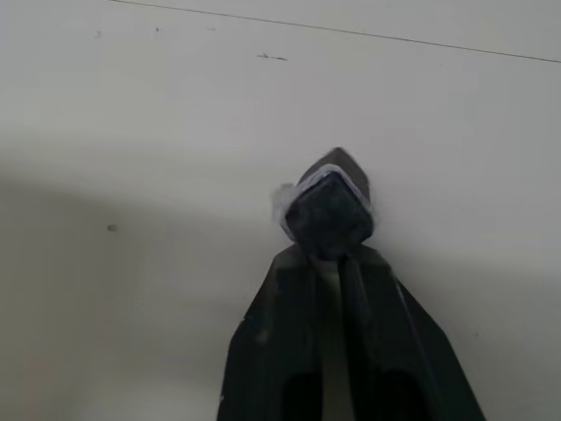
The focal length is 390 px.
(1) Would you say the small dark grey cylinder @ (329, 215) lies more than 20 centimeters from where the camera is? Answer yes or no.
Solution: no
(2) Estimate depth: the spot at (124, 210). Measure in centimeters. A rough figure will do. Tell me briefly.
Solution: Maybe 10 centimeters.
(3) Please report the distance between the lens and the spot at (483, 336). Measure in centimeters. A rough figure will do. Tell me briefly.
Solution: Close to 9 centimeters.
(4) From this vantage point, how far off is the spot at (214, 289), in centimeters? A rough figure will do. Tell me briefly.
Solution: Approximately 9 centimeters.
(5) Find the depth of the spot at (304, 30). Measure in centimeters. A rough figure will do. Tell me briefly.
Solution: Approximately 14 centimeters.
